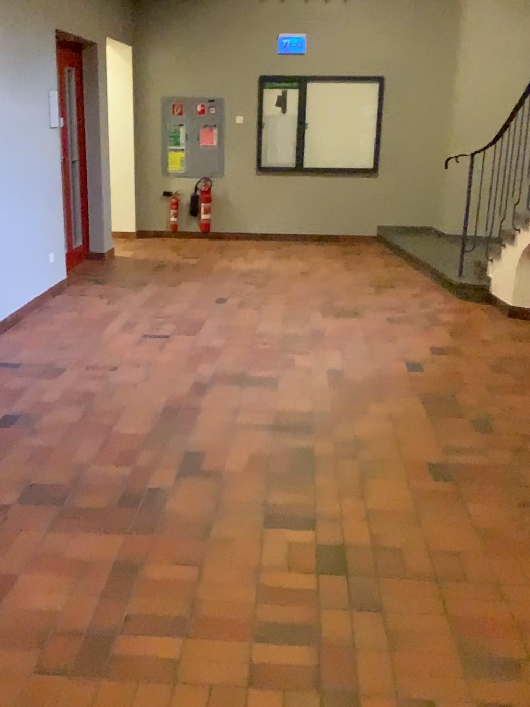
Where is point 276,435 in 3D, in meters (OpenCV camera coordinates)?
(0.06, 0.41, 4.09)

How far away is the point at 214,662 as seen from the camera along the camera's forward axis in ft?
7.80

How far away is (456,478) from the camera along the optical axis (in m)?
3.63

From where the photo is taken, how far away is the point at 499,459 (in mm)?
3850

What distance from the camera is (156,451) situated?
12.7ft

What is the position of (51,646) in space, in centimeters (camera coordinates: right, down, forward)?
(-63, 86, 241)

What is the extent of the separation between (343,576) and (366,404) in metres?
1.78

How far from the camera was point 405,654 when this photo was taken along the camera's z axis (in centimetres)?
244

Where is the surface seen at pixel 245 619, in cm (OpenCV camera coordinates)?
(-6, 83, 259)

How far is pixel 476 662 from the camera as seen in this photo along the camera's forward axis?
2412 mm

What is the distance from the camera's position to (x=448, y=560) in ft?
9.71

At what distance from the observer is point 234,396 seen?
15.2ft

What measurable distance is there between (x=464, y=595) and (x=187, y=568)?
0.93 metres

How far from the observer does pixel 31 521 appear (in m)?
3.15
